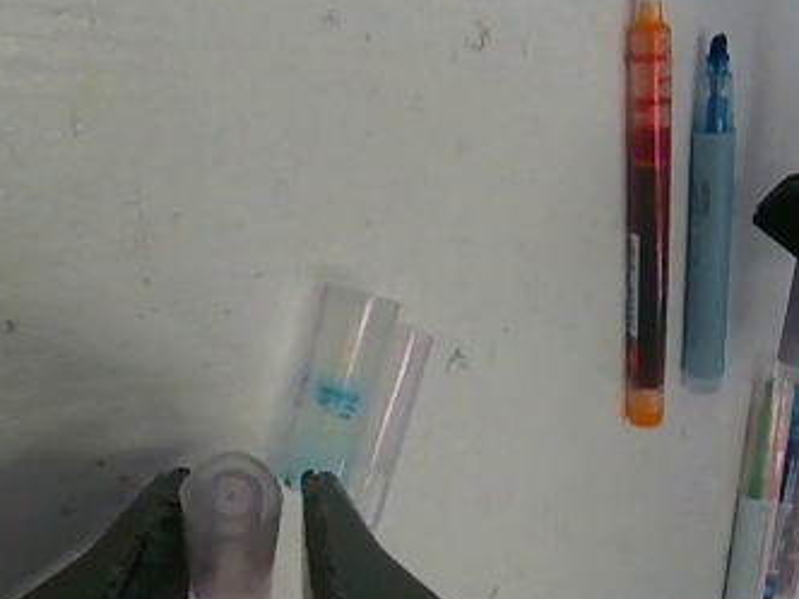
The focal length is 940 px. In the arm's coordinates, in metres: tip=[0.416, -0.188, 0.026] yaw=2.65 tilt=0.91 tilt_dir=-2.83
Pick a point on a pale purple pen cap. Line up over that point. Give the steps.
Pale purple pen cap: pixel (234, 566)
Spot straight below the gripper: (194, 455)
Error right in the picture ≈ -0.013 m (measured parallel to the ground, though from here the point appears right of the landing spot)
Error up in the picture ≈ -0.006 m
Picture right, in the arm's axes = (cos(yaw), sin(yaw)) = (cos(2.65), sin(2.65)) = (-0.882, 0.472)
Picture up, in the arm's axes = (-sin(yaw), cos(yaw)) = (-0.472, -0.882)
Move = error right × picture right + error up × picture up = -0.013 × (-0.882, 0.472) + (-0.006) × (-0.472, -0.882) = (0.014, -0.001) m
Target = tip + move = (0.416, -0.188) + (0.014, -0.001) = (0.430, -0.189) m
Length of the move = √(0.014² + (-0.001)²) = 0.014 m
Lined up already (within 0.02 m)? 0.014 < 0.02, so yes
